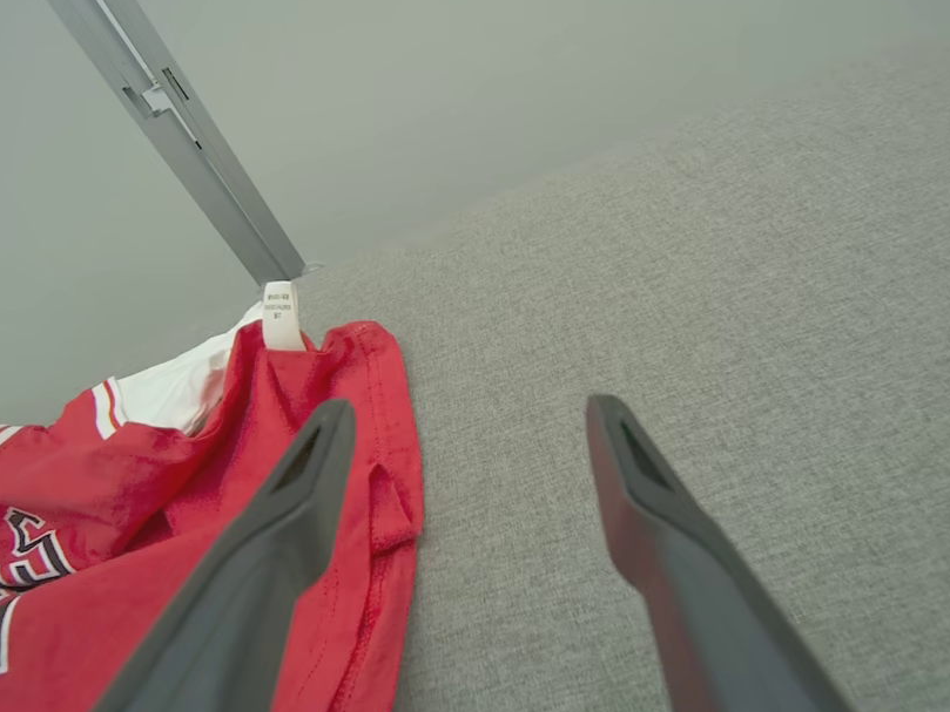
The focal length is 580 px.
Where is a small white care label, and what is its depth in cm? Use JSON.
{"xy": [278, 296], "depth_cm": 25.9}
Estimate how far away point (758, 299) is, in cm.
23.6
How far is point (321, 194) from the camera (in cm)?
69.3
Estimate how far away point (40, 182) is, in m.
0.656
